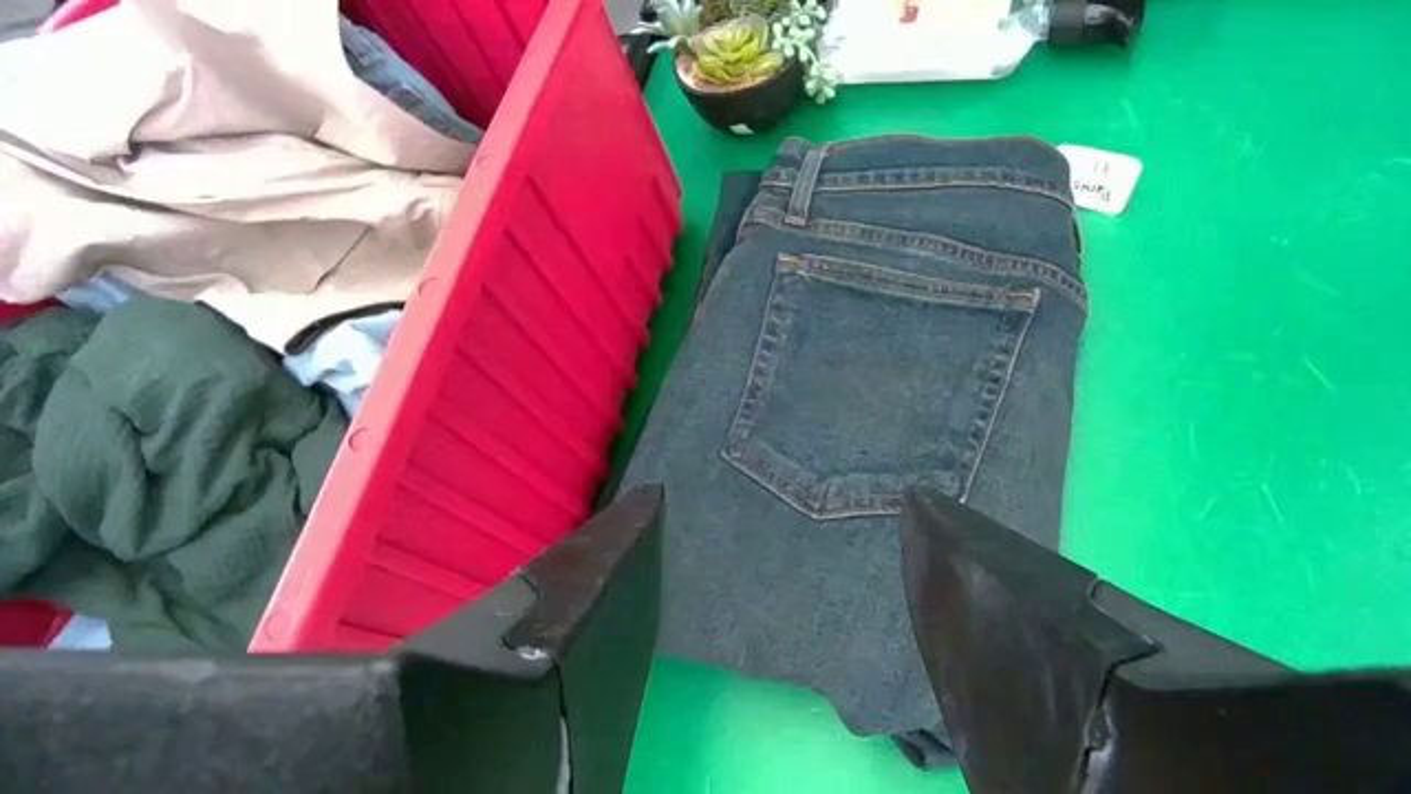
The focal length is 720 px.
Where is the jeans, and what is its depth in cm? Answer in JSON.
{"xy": [869, 382], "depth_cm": 38.6}
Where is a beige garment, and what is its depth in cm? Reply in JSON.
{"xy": [223, 175], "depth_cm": 44.3}
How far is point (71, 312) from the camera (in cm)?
46.6
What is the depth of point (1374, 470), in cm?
34.0
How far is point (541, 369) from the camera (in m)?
0.359
